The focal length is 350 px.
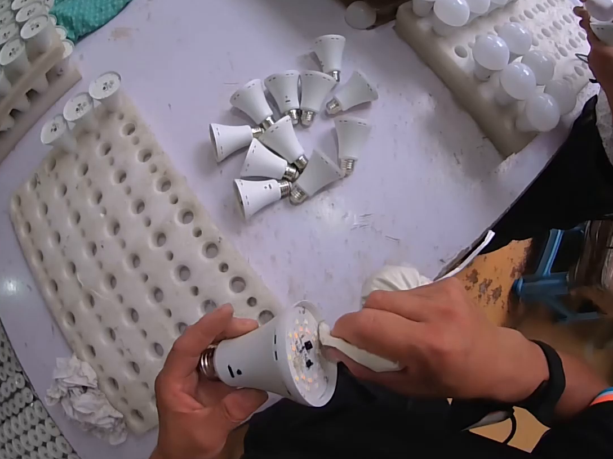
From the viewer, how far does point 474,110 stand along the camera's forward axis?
57.5 centimetres

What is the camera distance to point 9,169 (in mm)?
585

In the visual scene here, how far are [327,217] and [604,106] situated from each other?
601 mm

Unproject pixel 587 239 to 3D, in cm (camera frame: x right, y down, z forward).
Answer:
(105.2, 7.1, 99.2)

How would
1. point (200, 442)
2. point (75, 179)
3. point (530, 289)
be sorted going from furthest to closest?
1. point (530, 289)
2. point (75, 179)
3. point (200, 442)

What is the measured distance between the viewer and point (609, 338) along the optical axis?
1.161m

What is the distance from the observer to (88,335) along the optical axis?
1.671 ft

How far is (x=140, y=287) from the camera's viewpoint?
522 millimetres

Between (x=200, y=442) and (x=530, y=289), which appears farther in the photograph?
(x=530, y=289)

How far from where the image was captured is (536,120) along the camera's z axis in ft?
1.521

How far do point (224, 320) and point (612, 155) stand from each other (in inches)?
27.34

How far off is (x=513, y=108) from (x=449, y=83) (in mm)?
138

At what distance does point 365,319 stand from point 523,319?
59.04 inches

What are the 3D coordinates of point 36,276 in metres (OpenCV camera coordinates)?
(-0.529, 0.109, 0.525)

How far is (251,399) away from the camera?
20.4 cm

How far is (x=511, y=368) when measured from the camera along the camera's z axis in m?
0.185

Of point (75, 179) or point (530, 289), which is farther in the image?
point (530, 289)

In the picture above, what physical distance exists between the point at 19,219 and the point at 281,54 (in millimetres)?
647

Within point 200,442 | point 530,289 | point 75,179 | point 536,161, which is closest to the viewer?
point 200,442

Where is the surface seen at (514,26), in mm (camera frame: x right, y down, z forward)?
(385, -363, 469)

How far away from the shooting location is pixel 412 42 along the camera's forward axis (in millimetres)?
607

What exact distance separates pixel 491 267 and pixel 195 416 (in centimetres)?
142.4
